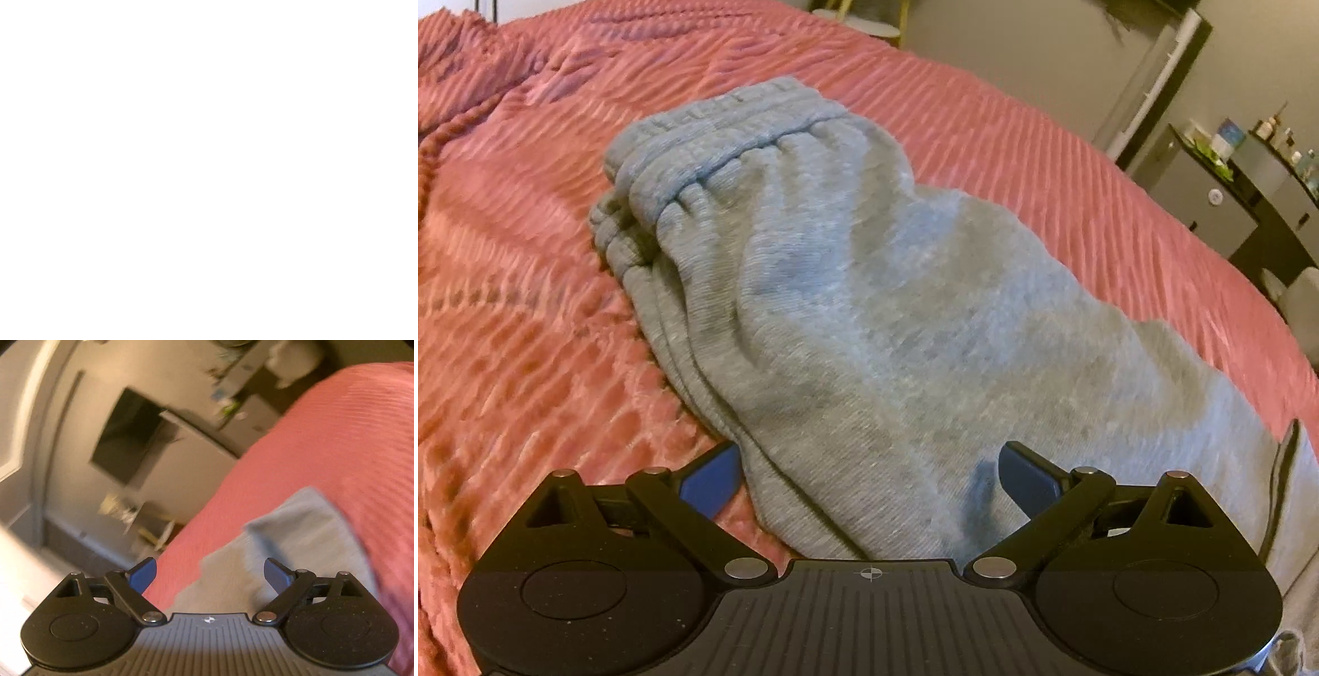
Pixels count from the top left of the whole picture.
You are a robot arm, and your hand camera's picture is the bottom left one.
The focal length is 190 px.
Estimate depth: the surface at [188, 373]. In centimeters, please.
148
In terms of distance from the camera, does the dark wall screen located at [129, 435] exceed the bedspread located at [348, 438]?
yes
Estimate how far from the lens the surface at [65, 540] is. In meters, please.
2.76
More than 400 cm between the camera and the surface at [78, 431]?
no
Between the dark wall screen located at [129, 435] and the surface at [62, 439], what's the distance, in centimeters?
103
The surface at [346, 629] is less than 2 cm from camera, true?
no
